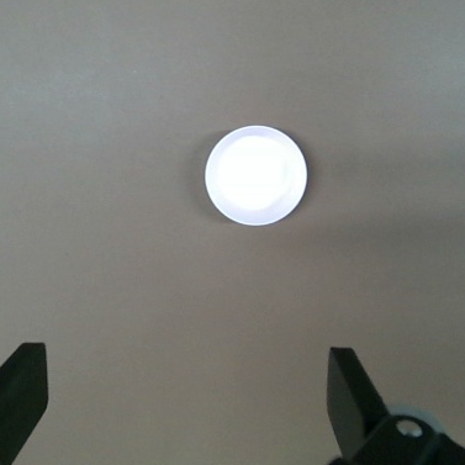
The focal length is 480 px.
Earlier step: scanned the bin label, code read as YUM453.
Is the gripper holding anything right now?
No, there's nothing between the fingers.

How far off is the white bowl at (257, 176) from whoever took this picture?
About 607mm.

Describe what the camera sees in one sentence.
A round white dish-like object sits on a plain greyish-tan surface, with two dark gripper fingers showing at the lower left and lower right edges.

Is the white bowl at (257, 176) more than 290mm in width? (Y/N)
N

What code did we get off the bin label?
The bin label code was YUM453.

